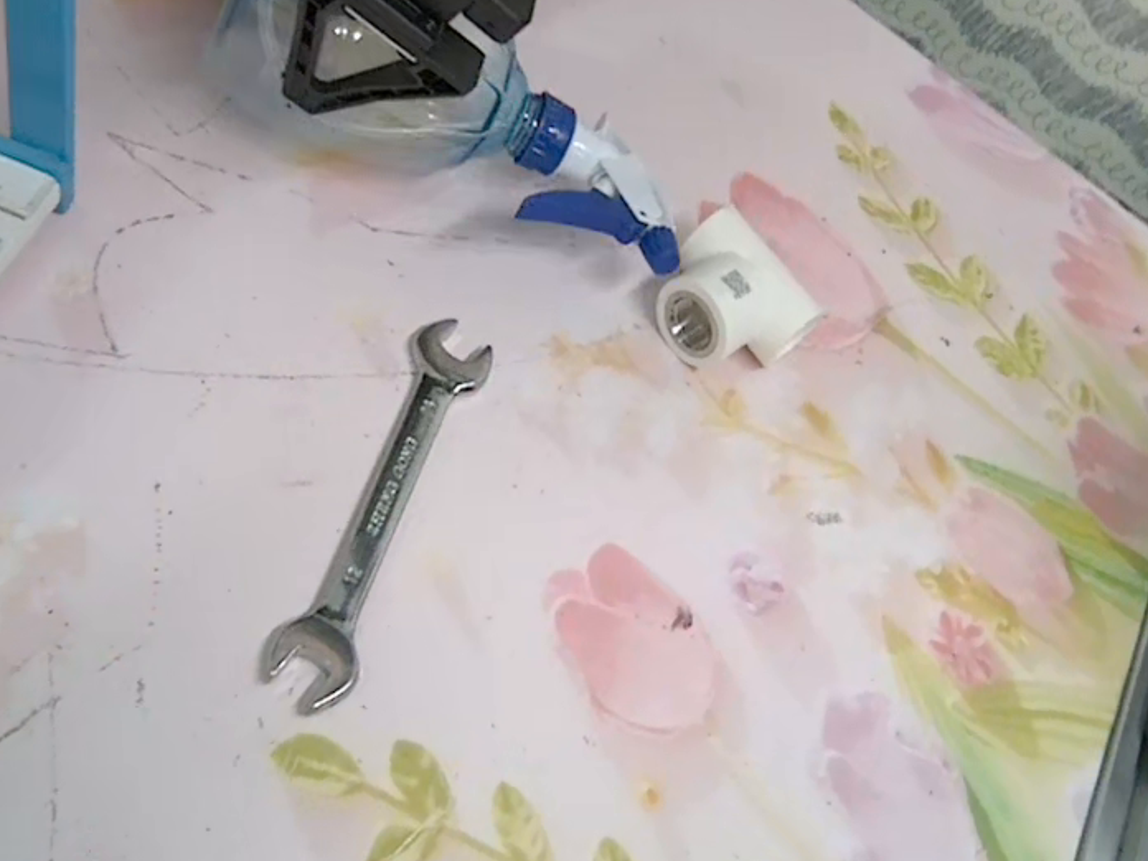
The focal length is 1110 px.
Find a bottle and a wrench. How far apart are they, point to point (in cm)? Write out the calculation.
Bottle: pixel (540, 122), depth ≈ 45.5 cm
Wrench: pixel (452, 376), depth ≈ 41.7 cm
Gap in the image plane ≈ 9.9 cm
Depth gap = 45.5 − 41.7 = 3.8 cm
Straight-line distance = √(gap in the image plane² + depth gap²) = √(9.9² + 3.8²) = 10.6 cm
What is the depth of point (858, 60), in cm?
68.4
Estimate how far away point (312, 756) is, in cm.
32.4
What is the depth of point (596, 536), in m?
0.405
